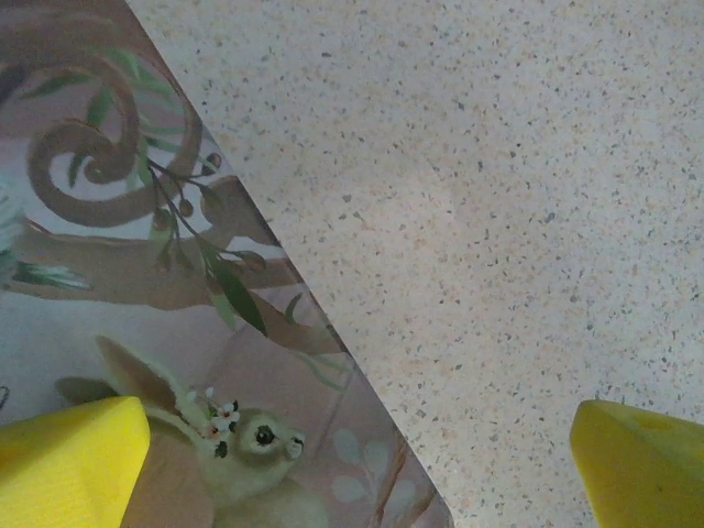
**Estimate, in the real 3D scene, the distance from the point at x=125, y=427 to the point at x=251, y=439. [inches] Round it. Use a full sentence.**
A straight line from the point at x=125, y=427 to the point at x=251, y=439 would be 1 inch long.

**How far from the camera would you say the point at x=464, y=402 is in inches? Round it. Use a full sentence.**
The distance between the lens and the point at x=464, y=402 is 8 inches.

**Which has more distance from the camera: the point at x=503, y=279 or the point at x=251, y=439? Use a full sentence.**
Comparing how far the point at x=251, y=439 and the point at x=503, y=279 are from the camera, the farther is the point at x=503, y=279.

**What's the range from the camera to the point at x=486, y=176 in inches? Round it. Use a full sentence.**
The distance from the camera to the point at x=486, y=176 is 9 inches.

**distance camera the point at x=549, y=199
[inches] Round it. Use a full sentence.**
Relative to the camera, the point at x=549, y=199 sits at a depth of 9 inches.

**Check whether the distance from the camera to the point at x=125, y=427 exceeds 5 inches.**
no

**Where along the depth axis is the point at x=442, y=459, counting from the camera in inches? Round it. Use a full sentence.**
Along the camera's viewing axis, the point at x=442, y=459 is 8 inches out.

